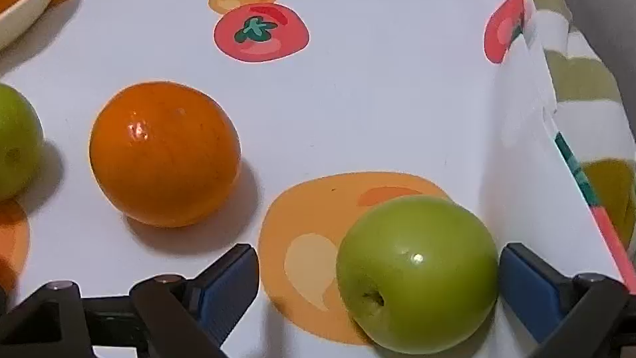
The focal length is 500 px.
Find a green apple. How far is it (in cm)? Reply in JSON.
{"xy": [417, 261], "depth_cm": 13.9}
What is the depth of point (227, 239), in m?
0.19
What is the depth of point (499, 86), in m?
0.25
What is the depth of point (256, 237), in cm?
19.3
